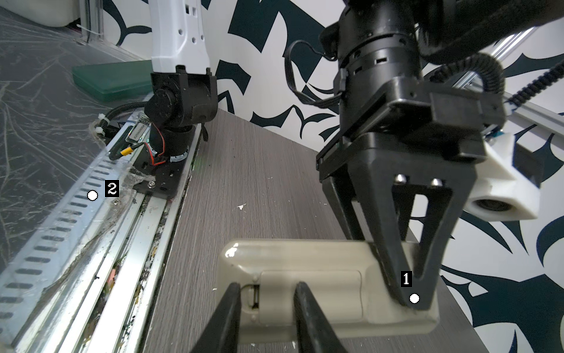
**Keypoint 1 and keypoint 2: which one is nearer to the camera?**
Keypoint 1.

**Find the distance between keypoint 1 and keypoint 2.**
About 34.8 cm.

